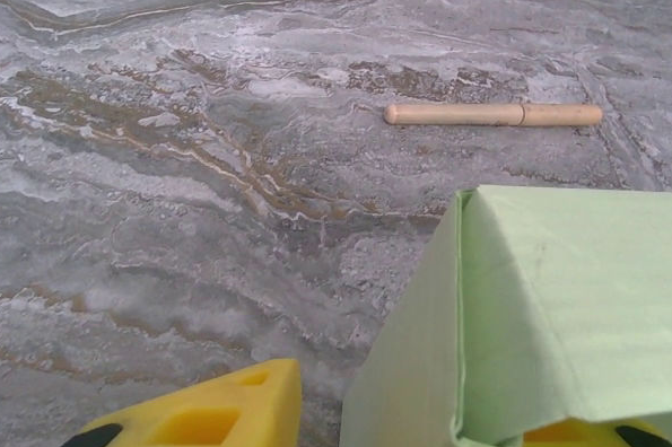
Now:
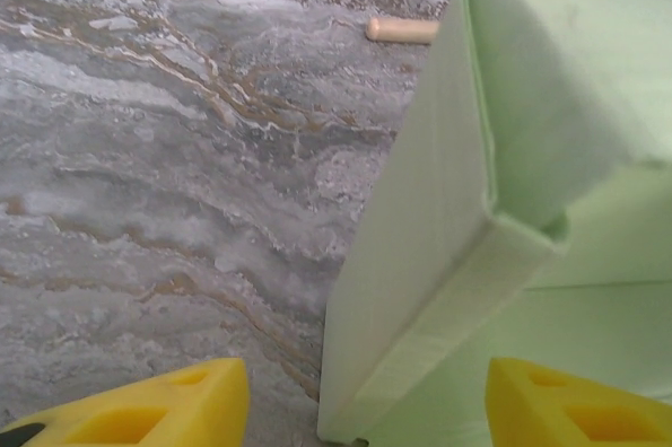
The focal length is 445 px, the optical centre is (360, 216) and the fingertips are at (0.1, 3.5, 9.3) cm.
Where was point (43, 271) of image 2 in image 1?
[103, 366]
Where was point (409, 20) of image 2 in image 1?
[424, 102]
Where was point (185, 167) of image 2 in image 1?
[224, 260]
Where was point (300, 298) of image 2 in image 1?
[328, 386]
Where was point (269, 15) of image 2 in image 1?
[296, 103]
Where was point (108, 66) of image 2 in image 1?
[155, 162]
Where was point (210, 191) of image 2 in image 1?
[246, 283]
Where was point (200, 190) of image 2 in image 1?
[237, 282]
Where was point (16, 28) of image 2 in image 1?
[77, 131]
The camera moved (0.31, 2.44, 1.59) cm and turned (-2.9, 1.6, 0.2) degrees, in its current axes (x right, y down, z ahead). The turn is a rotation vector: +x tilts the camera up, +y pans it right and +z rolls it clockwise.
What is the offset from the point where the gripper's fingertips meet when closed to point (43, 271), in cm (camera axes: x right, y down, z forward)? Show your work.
In image 1: (103, 366)
Lens distortion: small
With the camera's turn undone = (103, 366) rotated by (2.9, -1.6, -0.2) degrees = (91, 344)
Shift in y = 344 - 271 = 73 px
Pixels from centre = 344 - 216 = 128 px
Depth = (focal length * move down - pixels from centre * move ahead) / shift = (445 * 2.44 - 128 * 1.59) / 73 = (1085.8 - 203.52) / 73 = 882.28 / 73 = 12.1 cm
Right of the camera = (x - centre x) * depth / focal length = (43 - 360) * 12.1 / 445 = -8.6 cm
Down from the camera = (y - centre y) * depth / focal length = (271 - 216) * 12.1 / 445 = 1.5 cm
Offset = (right, down, depth) - fingertips = (-8.6, 1.5, 12.1) - (0.1, 3.5, 9.3) = (-8.7, -2.0, 2.8) cm
Is that point where the fingertips would close? no
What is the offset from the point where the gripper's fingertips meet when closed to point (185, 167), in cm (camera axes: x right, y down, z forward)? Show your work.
In image 1: (224, 260)
Lens distortion: small
With the camera's turn undone = (224, 260) rotated by (2.9, -1.6, -0.2) degrees = (211, 238)
Shift in y = 238 - 167 = 71 px
Pixels from centre = 238 - 216 = 22 px
Depth = (focal length * move down - pixels from centre * move ahead) / shift = (445 * 2.44 - 22 * 1.59) / 71 = (1085.8 - 34.98) / 71 = 1050.82 / 71 = 14.8 cm
Right of the camera = (x - centre x) * depth / focal length = (185 - 360) * 14.8 / 445 = -5.8 cm
Down from the camera = (y - centre y) * depth / focal length = (167 - 216) * 14.8 / 445 = -1.6 cm
Offset = (right, down, depth) - fingertips = (-5.8, -1.6, 14.8) - (0.1, 3.5, 9.3) = (-5.9, -5.1, 5.5) cm
Is that point where the fingertips would close? no
